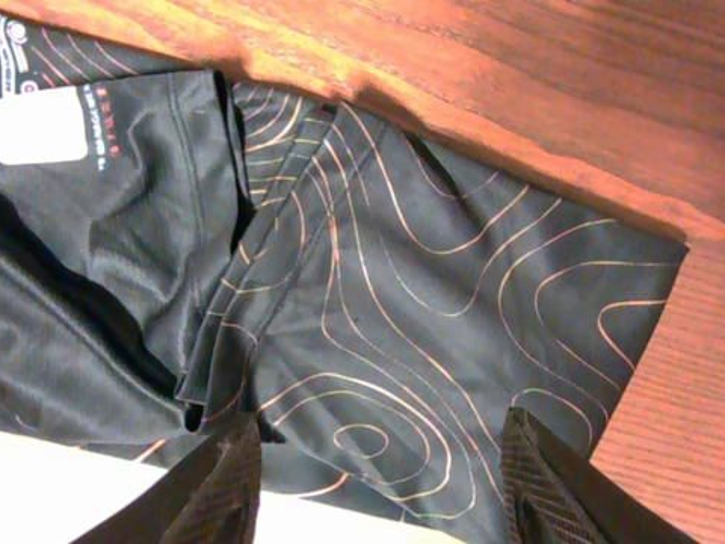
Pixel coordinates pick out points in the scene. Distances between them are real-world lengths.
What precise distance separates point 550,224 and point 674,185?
0.060 m

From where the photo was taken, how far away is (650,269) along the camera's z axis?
0.215m

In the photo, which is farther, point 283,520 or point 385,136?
point 283,520

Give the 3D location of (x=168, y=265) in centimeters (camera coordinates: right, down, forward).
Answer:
(-8.5, -0.3, 21.7)

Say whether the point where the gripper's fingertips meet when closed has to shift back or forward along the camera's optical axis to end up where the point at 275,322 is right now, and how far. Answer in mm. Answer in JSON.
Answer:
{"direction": "forward", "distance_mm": 130}

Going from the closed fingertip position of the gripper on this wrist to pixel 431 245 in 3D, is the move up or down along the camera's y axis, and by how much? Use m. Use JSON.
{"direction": "up", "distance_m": 0.046}

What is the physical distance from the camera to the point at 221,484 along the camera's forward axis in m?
0.073

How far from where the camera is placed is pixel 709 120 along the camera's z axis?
8.37 inches

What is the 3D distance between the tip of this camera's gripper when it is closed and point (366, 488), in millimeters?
169

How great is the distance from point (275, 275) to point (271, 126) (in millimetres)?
66

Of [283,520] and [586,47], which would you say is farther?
[283,520]

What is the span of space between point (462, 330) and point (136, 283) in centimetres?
14.6

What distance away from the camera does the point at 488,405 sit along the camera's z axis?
22.3 centimetres

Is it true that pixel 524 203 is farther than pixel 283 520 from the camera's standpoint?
No

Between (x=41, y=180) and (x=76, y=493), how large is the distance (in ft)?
0.512

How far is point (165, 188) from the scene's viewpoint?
0.704 feet

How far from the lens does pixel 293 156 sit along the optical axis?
21.7 centimetres

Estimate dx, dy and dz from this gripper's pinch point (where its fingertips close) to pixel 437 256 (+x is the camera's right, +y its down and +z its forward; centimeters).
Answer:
(3.1, -4.2, 12.7)

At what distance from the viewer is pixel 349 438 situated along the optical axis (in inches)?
9.44

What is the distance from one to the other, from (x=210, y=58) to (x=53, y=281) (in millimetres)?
117

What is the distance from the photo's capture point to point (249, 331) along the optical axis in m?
0.220

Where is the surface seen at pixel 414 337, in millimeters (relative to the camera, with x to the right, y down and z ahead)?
(24, 30, 224)

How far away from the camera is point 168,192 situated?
216 millimetres

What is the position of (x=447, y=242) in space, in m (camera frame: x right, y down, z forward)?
(0.039, -0.013, 0.221)
